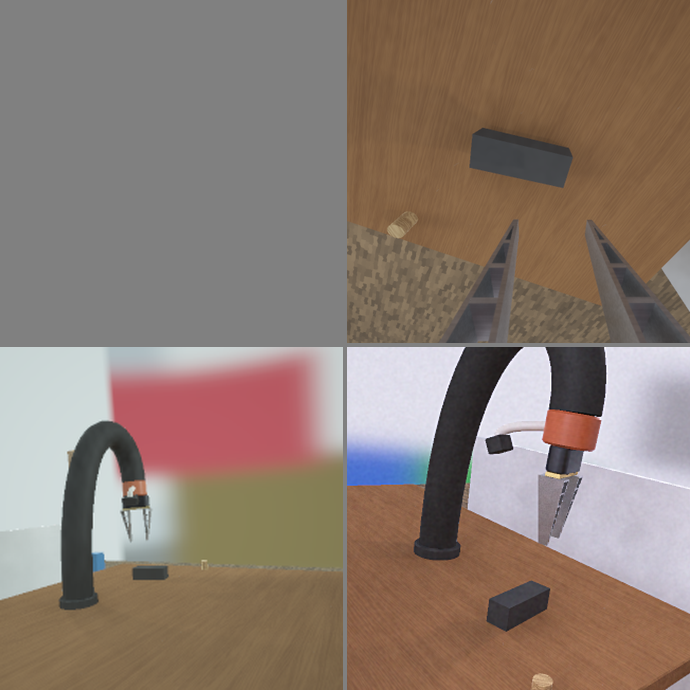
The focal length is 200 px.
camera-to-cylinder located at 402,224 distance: 26.9 centimetres
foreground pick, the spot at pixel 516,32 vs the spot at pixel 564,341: The spot at pixel 516,32
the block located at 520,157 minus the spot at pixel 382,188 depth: -7.9 centimetres
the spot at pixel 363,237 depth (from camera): 156.5 centimetres
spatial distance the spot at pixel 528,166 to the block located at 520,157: 1.3 centimetres
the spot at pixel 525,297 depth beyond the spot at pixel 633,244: 137.9 centimetres
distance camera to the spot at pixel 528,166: 20.6 centimetres
